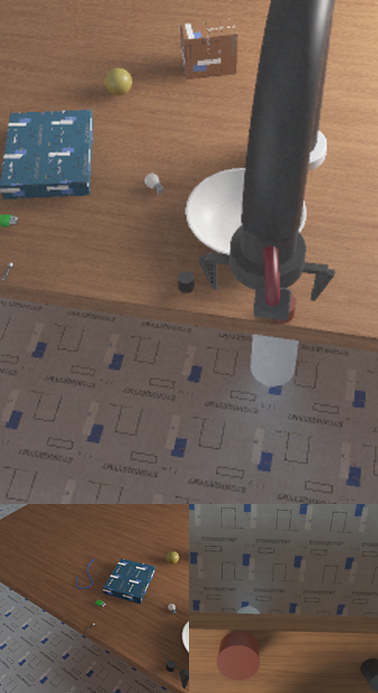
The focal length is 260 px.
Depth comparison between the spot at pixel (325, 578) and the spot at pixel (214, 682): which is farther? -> The spot at pixel (325, 578).
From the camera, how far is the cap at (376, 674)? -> Around 235 mm.
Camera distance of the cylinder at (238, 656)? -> Around 210 mm.
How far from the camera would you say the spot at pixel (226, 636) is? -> Around 222 mm.
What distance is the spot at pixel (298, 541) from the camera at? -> Around 811 mm.
